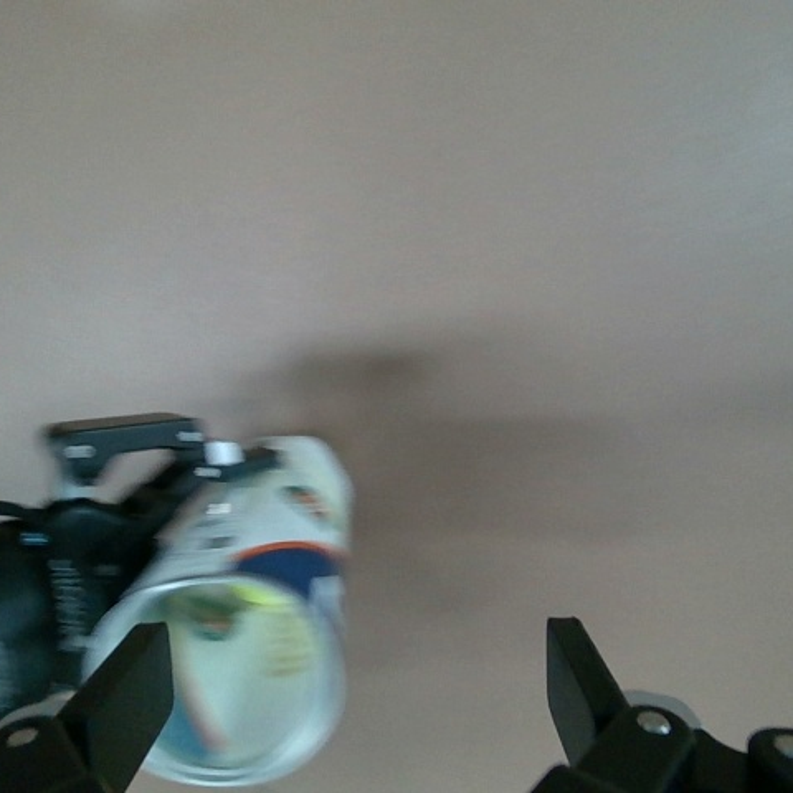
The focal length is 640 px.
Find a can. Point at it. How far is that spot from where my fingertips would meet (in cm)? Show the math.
Where the fingertips would meet: pixel (360, 631), depth ~ 16.4 cm
Can: pixel (245, 582), depth ~ 20.1 cm
Ahead = object depth - fingertip depth = 20.1 - 16.4 = 3.7 cm
Right of the fingertips ~ -3.9 cm
Down from the fingertips ~ -0.2 cm
Straight-line distance = sqrt(ahead**2 + right**2 + down**2) = sqrt(3.7**2 + (-3.9)**2 + (-0.2)**2) = 5.4 cm
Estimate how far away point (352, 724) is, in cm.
45.9
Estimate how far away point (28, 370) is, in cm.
47.6
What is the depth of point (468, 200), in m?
0.37
